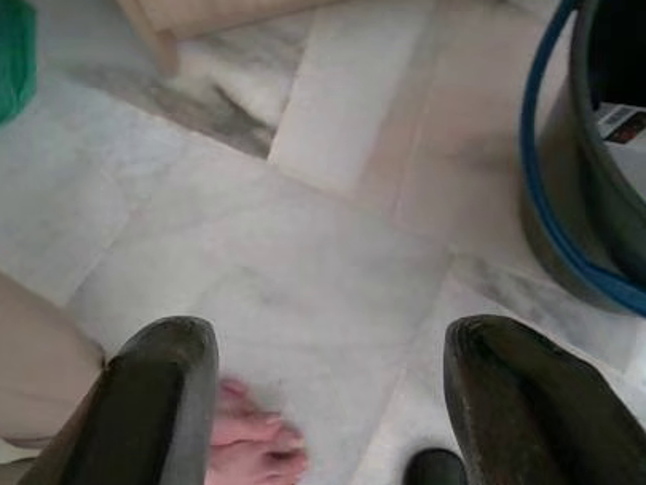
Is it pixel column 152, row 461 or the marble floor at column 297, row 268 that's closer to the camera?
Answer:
pixel column 152, row 461
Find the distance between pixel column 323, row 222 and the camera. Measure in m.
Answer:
0.712 m
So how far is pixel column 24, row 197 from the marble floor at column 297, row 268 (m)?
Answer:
0.343 m
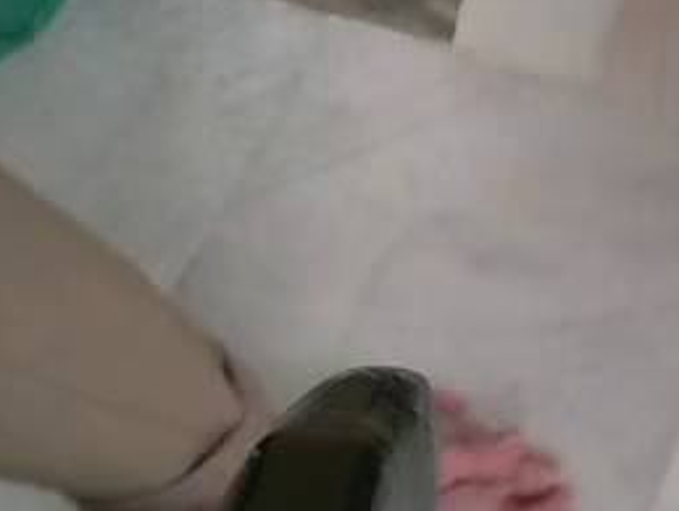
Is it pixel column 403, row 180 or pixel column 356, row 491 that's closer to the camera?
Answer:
pixel column 356, row 491
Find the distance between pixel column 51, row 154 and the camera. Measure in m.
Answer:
0.870 m
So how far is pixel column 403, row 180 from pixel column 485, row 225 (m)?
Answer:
0.068 m
